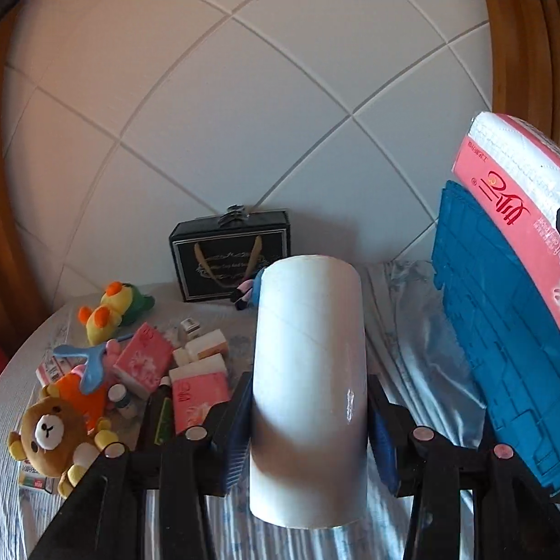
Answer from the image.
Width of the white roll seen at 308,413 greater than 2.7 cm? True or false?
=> True.
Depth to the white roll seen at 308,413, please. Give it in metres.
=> It's about 0.088 m away.
